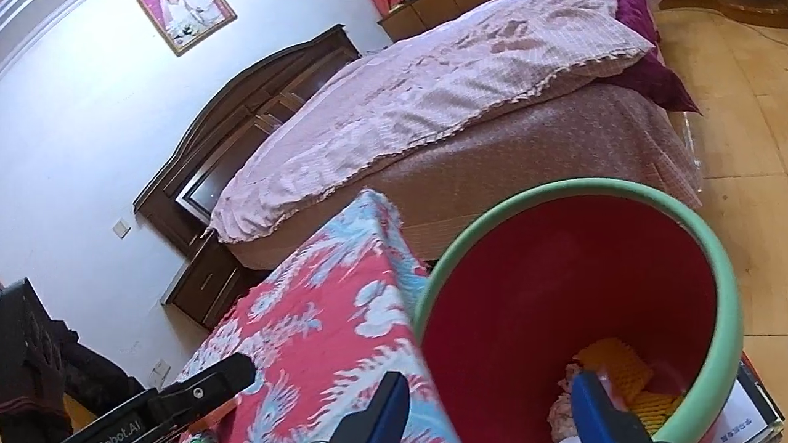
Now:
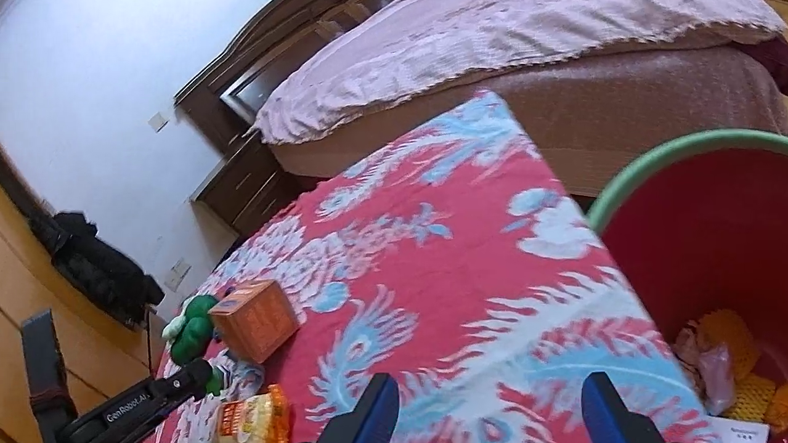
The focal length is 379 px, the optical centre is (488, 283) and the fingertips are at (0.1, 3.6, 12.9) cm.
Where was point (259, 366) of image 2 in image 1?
[212, 438]
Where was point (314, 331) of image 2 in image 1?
[245, 409]
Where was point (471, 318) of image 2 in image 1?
[325, 387]
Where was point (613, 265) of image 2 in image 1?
[407, 336]
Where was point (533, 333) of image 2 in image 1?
[354, 393]
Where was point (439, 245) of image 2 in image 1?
[314, 336]
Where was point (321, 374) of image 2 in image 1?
[249, 438]
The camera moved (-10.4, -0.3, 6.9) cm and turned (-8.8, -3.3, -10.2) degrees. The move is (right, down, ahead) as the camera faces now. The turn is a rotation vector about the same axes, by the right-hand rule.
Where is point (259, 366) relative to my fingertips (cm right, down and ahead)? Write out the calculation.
Match in image 1: (212, 438)
Lens distortion: too large to triangulate
Depth ≈ 24.5 cm
Right of the camera ≈ -17.4 cm
Down from the camera ≈ 6.3 cm
From the fingertips = (right, down, depth) − fingertips = (-17.4, 6.3, 24.5) − (0.1, 3.6, 12.9) = (-17.5, 2.7, 11.6) cm
If I closed now, would that point be between the fingertips? no
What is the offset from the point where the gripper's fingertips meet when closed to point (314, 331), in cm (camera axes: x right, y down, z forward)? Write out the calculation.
Match in image 1: (245, 409)
Lens distortion: too large to triangulate
Depth ≈ 25.3 cm
Right of the camera ≈ -12.6 cm
Down from the camera ≈ 3.5 cm
From the fingertips = (right, down, depth) − fingertips = (-12.6, 3.5, 25.3) − (0.1, 3.6, 12.9) = (-12.7, -0.1, 12.4) cm
If I closed now, would that point be between the fingertips? no
